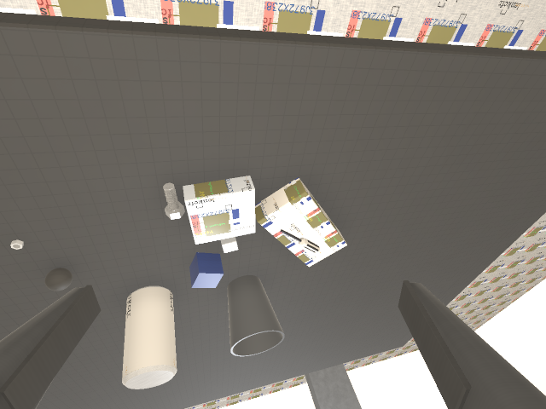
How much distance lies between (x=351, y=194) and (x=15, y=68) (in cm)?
38.1

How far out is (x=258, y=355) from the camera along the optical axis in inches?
31.19

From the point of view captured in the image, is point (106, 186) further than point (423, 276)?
No

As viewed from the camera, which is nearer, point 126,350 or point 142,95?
point 142,95

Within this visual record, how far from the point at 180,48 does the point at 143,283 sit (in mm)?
335

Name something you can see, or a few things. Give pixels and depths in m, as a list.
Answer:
- screwdriver (304, 242): 0.415 m
- bolt (174, 204): 0.335 m
- box (221, 209): 0.345 m
- block (229, 244): 0.403 m
- nut (17, 244): 0.331 m
- ball (58, 279): 0.356 m

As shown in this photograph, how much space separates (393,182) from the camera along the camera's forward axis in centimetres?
44.2

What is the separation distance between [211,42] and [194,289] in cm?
37.5

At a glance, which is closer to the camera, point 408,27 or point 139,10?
point 139,10

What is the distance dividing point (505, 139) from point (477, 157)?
4.4 centimetres

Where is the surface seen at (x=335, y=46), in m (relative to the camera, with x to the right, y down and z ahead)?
(0.058, -0.147, 0.278)

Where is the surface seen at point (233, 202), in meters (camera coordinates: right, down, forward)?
(-0.045, -0.002, 0.342)

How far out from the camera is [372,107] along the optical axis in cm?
33.7

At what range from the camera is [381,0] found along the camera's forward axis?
38.66 inches

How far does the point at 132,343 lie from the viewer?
39.0 cm

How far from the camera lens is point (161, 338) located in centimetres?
39.9

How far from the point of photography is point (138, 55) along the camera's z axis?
23.8 centimetres

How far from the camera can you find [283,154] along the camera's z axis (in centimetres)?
34.8
